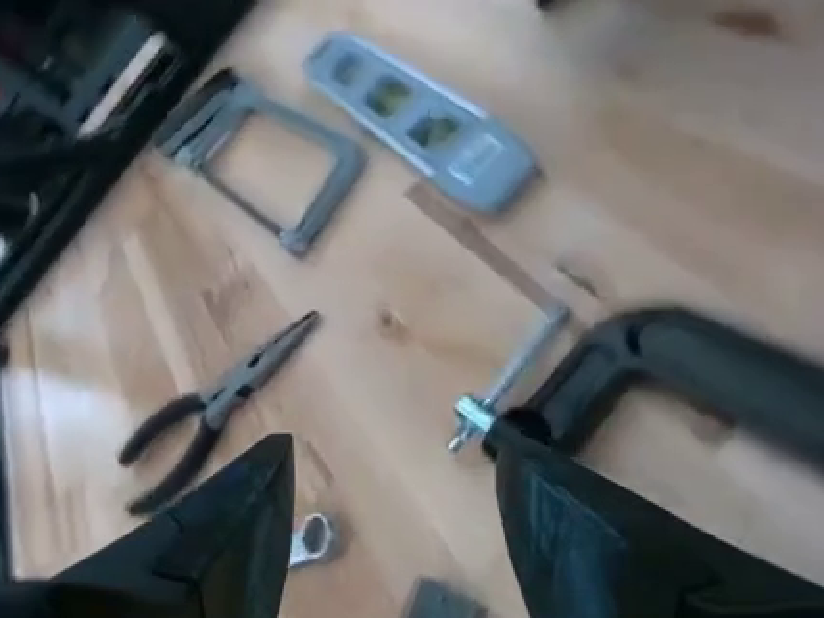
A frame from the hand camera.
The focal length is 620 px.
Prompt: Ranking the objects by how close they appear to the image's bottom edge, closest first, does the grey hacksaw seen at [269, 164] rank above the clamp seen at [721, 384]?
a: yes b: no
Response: b

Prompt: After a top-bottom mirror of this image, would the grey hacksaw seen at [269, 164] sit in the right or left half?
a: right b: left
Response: b

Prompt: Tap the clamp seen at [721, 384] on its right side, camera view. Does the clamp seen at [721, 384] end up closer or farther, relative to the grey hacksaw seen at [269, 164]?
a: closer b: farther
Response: a

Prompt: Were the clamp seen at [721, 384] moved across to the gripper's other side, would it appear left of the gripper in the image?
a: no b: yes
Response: b

